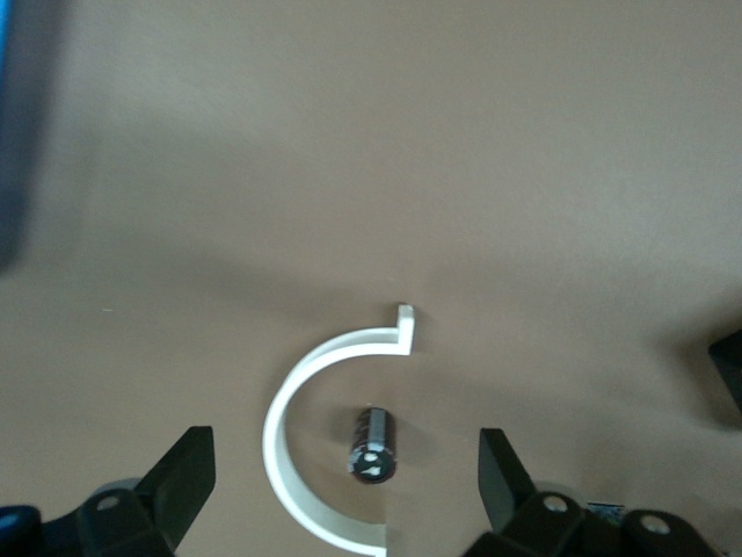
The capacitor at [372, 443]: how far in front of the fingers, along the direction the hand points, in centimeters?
10.4 cm.
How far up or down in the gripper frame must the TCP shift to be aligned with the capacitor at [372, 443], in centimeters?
4.4 cm down.
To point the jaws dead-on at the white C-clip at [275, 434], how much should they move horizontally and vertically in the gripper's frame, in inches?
2.2 in to the left, 2.0 in down.
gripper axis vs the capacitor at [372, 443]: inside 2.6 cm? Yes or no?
No.
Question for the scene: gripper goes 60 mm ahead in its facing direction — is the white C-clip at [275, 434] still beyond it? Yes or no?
Yes.
